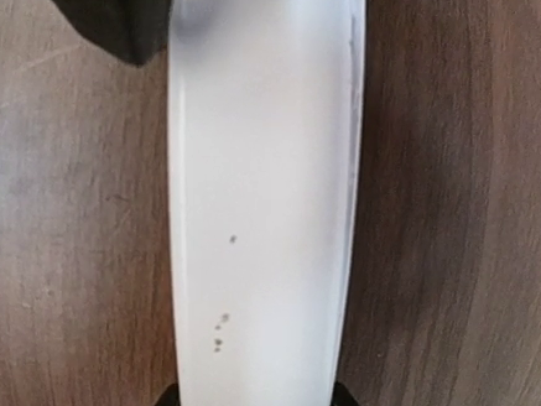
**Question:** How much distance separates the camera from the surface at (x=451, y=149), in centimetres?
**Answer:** 9.6 cm

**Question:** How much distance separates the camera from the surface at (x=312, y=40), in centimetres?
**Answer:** 6.0 cm

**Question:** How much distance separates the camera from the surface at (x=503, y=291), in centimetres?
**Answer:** 10.8 cm

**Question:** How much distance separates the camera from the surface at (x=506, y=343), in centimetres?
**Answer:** 11.3 cm

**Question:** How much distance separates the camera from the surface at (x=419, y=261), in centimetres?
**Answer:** 10.1 cm

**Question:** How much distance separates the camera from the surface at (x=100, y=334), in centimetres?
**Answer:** 9.3 cm

